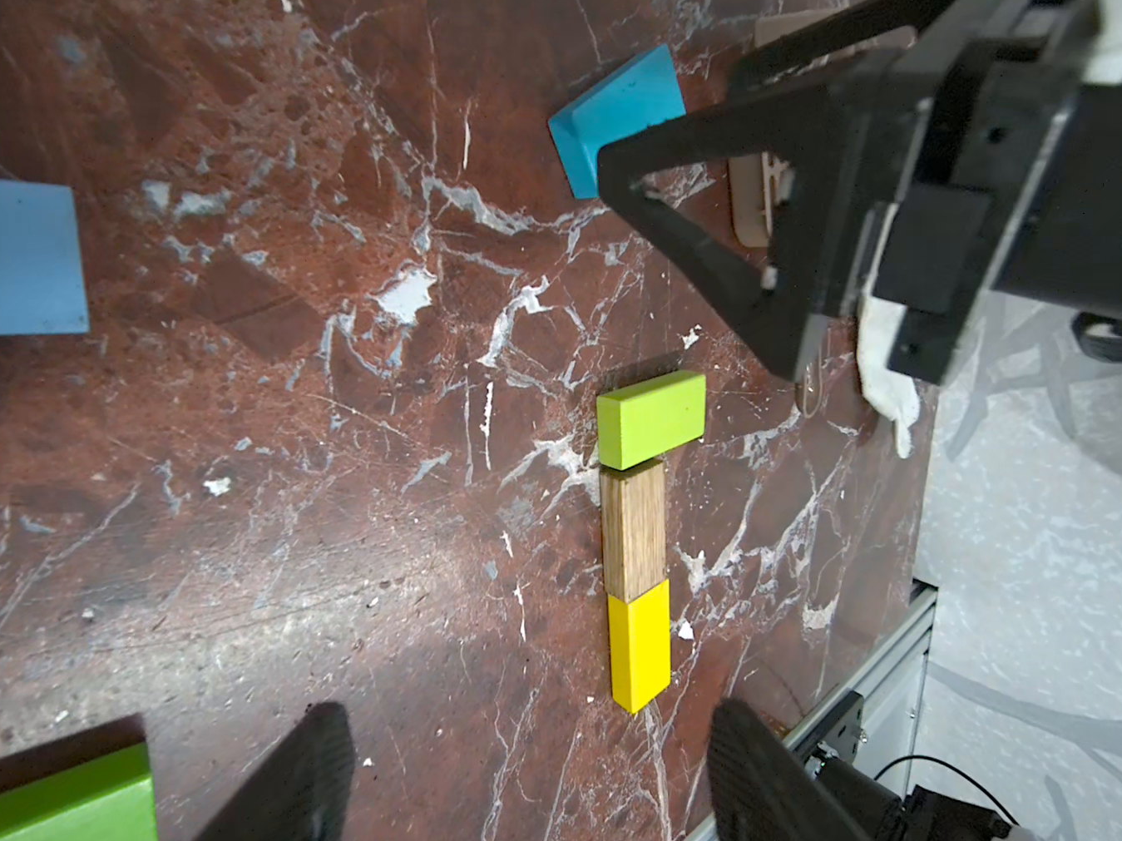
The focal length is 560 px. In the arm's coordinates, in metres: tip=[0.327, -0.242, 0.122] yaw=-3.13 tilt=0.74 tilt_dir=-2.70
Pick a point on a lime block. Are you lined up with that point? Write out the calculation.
Lime block: pixel (651, 419)
Where the gripper would land if lowered straight down: (311, 533)
Error right in the picture ≈ 0.146 m
Error up in the picture ≈ 0.018 m
Picture right, in the arm's axes = (cos(yaw), sin(yaw)) = (cos(-3.13), sin(-3.13)) = (-1.000, -0.012)
Picture up, in the arm's axes = (-sin(yaw), cos(yaw)) = (0.012, -1.000)
Move = error right × picture right + error up × picture up = 0.146 × (-1.000, -0.012) + 0.018 × (0.012, -1.000) = (-0.146, -0.020) m
New position = tip + move = (0.327, -0.242) + (-0.146, -0.020) = (0.181, -0.262) m
Distance to move = √((-0.146)² + (-0.020)²) = 0.147 m
Lined up (within 0.02 m)? 0.147 ≥ 0.02, so no
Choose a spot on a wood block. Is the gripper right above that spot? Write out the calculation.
Wood block: pixel (630, 531)
Where the gripper would land if lowered straight down: (311, 533)
Error right in the picture ≈ 0.137 m
Error up in the picture ≈ -0.030 m
Picture right, in the arm's axes = (cos(yaw), sin(yaw)) = (cos(-3.13), sin(-3.13)) = (-1.000, -0.012)
Picture up, in the arm's axes = (-sin(yaw), cos(yaw)) = (0.012, -1.000)
Move = error right × picture right + error up × picture up = 0.137 × (-1.000, -0.012) + (-0.030) × (0.012, -1.000) = (-0.137, 0.028) m
New position = tip + move = (0.327, -0.242) + (-0.137, 0.028) = (0.190, -0.214) m
Distance to move = √((-0.137)² + 0.028²) = 0.140 m
Lined up (within 0.02 m)? 0.140 ≥ 0.02, so no
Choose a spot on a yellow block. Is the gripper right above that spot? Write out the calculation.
Yellow block: pixel (639, 651)
Where the gripper would land if lowered straight down: (311, 533)
Error right in the picture ≈ 0.146 m
Error up in the picture ≈ -0.090 m
Picture right, in the arm's axes = (cos(yaw), sin(yaw)) = (cos(-3.13), sin(-3.13)) = (-1.000, -0.012)
Picture up, in the arm's axes = (-sin(yaw), cos(yaw)) = (0.012, -1.000)
Move = error right × picture right + error up × picture up = 0.146 × (-1.000, -0.012) + (-0.090) × (0.012, -1.000) = (-0.147, 0.088) m
New position = tip + move = (0.327, -0.242) + (-0.147, 0.088) = (0.180, -0.154) m
Distance to move = √((-0.147)² + 0.088²) = 0.171 m
Lined up (within 0.02 m)? 0.171 ≥ 0.02, so no
